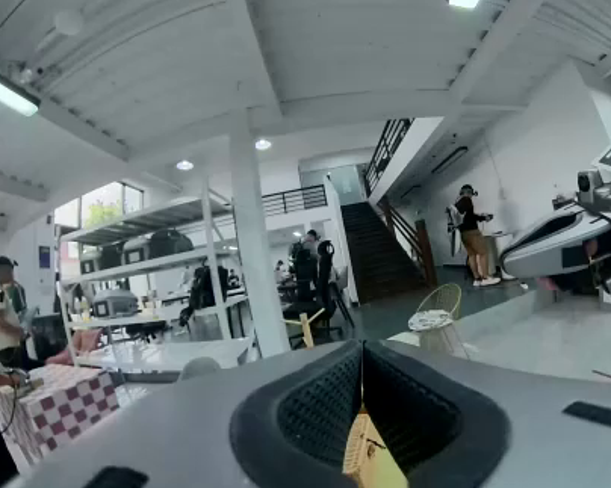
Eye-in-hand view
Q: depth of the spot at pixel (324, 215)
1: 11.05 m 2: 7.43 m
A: 2
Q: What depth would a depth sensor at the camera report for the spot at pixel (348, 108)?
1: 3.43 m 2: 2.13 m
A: 2
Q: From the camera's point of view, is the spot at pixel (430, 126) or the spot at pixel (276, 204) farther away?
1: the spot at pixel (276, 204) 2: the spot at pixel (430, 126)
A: 1
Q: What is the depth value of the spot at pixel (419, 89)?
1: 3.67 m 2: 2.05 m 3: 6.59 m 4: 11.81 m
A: 2
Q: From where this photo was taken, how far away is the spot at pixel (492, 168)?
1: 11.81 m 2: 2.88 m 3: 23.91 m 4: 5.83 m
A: 2
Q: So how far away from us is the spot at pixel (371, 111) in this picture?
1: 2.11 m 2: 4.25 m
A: 1
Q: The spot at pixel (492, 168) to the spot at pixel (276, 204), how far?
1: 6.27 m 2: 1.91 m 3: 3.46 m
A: 1
